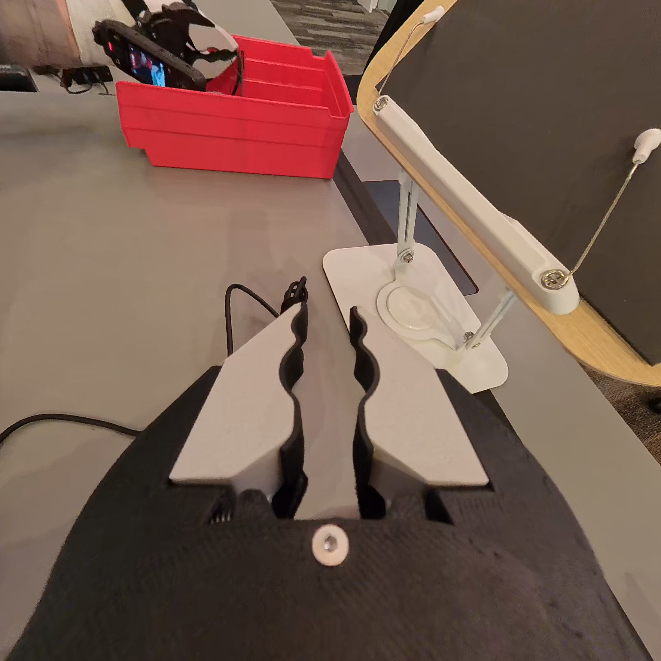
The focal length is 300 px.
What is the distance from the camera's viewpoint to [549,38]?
0.667 ft

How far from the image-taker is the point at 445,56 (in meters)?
0.24

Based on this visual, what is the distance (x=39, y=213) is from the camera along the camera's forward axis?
35.8 centimetres

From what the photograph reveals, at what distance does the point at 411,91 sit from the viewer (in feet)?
0.82

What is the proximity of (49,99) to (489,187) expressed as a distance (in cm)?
67.4

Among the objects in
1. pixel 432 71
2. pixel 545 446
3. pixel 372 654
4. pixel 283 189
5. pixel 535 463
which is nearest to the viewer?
pixel 372 654

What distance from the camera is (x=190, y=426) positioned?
2.89 inches

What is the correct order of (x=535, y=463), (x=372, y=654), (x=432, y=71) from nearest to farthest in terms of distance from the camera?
(x=372, y=654) → (x=535, y=463) → (x=432, y=71)

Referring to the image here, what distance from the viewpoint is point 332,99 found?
492 mm

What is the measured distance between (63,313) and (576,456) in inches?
20.81

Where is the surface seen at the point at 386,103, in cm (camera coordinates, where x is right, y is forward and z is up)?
(4.3, 24.3, 17.7)

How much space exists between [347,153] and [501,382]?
460 mm

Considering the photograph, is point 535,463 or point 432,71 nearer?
point 535,463

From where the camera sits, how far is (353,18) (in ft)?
12.09

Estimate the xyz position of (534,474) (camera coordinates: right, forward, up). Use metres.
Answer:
(0.044, 0.064, -0.031)

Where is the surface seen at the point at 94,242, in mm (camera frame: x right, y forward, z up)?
(-270, 348, 99)

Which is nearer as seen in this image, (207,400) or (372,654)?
(372,654)

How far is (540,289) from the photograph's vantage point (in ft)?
0.54

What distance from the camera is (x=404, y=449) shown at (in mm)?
69

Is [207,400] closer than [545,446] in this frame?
Yes

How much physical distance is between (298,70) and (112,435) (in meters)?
0.61

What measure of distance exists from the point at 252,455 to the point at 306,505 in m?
0.20

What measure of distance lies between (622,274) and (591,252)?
1.9cm
